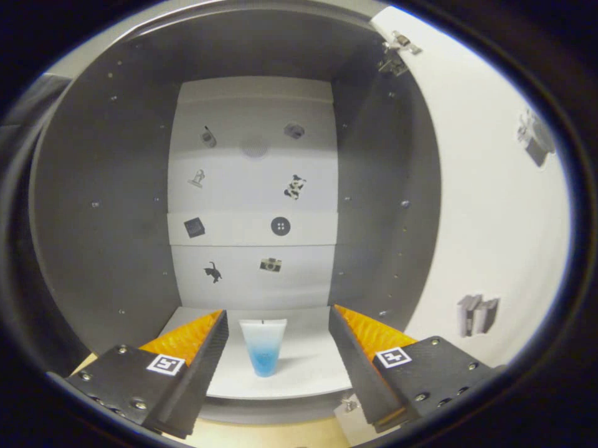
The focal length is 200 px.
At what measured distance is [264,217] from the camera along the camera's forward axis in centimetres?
38.6

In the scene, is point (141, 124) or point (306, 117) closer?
point (141, 124)

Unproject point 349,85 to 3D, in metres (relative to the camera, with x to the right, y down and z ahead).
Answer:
(0.107, -0.303, 0.294)

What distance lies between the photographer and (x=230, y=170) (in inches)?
14.38

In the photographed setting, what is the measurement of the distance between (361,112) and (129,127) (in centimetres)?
35.9

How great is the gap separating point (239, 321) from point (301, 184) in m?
0.333

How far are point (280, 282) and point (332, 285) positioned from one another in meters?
0.113

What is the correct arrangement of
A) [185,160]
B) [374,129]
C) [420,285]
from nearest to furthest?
1. [420,285]
2. [374,129]
3. [185,160]

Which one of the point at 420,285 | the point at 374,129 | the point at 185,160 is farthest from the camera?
the point at 185,160

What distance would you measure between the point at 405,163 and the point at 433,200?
6.3cm

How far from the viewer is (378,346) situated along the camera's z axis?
0.083m

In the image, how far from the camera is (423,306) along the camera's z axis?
154mm

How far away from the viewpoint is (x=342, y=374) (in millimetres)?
205

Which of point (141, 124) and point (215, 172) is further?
point (215, 172)

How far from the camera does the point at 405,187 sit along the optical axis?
0.653 ft

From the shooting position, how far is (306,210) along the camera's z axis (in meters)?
0.399

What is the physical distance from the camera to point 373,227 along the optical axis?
27.6 cm

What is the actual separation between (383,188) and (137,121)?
37.6 cm

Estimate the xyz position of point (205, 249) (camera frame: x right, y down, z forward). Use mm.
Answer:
(-186, 57, 373)

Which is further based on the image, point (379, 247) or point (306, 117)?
point (306, 117)

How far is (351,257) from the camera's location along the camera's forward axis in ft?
1.122

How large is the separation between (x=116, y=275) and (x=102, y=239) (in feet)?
0.195

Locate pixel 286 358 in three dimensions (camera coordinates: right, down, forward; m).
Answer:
(-0.012, 0.234, 0.247)
